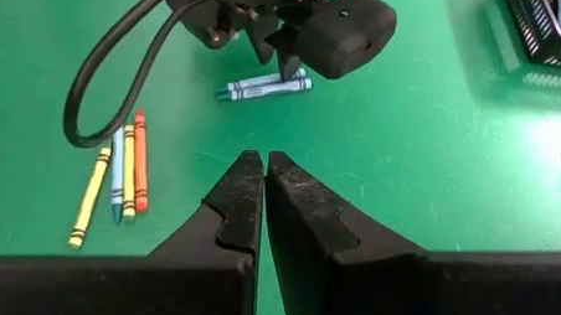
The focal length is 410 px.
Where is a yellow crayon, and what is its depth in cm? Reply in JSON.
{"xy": [94, 184], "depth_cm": 30.7}
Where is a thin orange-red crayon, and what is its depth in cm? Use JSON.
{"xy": [142, 186], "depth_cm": 30.9}
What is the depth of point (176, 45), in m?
0.398
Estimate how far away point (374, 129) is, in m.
0.364
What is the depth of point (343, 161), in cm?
34.3
